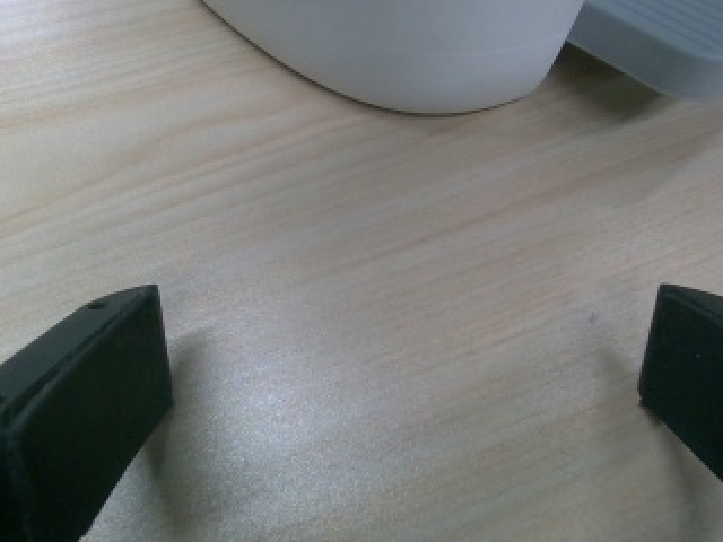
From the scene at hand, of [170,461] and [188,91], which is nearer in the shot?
[170,461]

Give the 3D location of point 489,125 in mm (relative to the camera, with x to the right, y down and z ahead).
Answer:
(35, -40, 134)

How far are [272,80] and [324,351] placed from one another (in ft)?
0.263

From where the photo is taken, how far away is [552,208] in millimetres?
123

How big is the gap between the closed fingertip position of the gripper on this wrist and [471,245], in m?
0.023

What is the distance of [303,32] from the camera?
124 millimetres

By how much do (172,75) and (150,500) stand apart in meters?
0.109

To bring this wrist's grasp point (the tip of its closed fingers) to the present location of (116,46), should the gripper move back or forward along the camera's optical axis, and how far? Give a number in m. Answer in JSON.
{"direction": "forward", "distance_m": 0.028}

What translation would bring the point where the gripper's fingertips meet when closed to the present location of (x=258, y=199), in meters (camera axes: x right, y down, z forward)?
(-0.033, -0.025, 0.007)

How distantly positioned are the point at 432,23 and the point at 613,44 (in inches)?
1.78

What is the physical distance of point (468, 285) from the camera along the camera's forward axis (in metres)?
0.112

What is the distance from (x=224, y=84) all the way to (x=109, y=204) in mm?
46

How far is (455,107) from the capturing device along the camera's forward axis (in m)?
0.132

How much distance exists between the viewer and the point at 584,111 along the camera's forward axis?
0.452 feet

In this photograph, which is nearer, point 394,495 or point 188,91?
point 394,495

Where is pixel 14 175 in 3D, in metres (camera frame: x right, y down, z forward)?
(-0.087, -0.024, 0.121)

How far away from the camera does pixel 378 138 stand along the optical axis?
130mm

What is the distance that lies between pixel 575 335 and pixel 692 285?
33 millimetres

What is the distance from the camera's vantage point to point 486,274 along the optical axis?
0.374 feet

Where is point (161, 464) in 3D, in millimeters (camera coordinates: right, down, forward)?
(-39, 37, 94)

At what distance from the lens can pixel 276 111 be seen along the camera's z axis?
0.133m

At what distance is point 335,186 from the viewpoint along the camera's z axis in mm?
123

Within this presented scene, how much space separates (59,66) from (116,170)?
0.044 metres

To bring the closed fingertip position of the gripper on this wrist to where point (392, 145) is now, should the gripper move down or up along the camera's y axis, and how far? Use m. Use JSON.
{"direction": "up", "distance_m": 0.041}
